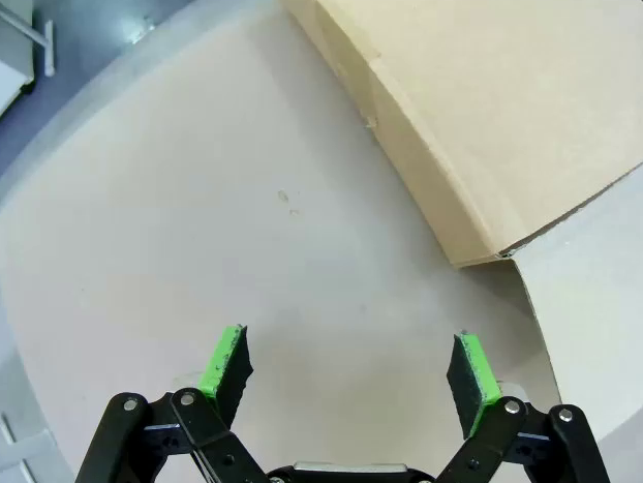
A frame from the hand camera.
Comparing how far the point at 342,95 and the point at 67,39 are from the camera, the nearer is the point at 342,95.
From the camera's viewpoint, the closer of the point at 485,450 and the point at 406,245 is the point at 485,450.
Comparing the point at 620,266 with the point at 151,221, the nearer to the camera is the point at 620,266.
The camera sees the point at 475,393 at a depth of 104 millimeters.
